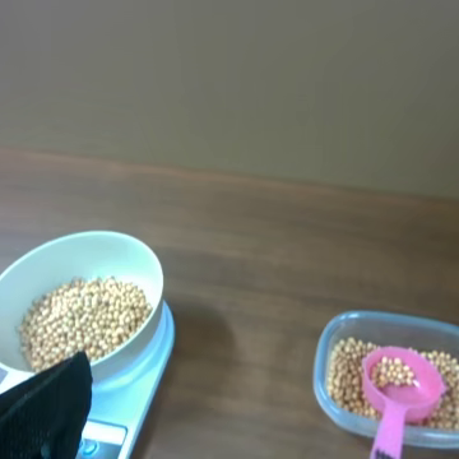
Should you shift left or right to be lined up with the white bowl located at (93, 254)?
The side of the gripper that the white bowl located at (93, 254) is on is the left.

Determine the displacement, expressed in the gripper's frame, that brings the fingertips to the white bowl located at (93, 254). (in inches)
The fingertips will meet the white bowl located at (93, 254) after a gripper-frame move of 9 inches left, 6 inches down and 13 inches forward.

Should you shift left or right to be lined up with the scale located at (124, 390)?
The side of the gripper that the scale located at (124, 390) is on is the left.

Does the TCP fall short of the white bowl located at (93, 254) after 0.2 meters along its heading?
Yes

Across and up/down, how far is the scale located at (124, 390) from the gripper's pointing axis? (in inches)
In gripper coordinates, pointing the fingers straight at the scale located at (124, 390) calls for a shift of 7 inches left and 10 inches down.

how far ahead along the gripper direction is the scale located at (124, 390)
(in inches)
The along-axis distance from the fingertips to the scale located at (124, 390) works out to 9 inches.

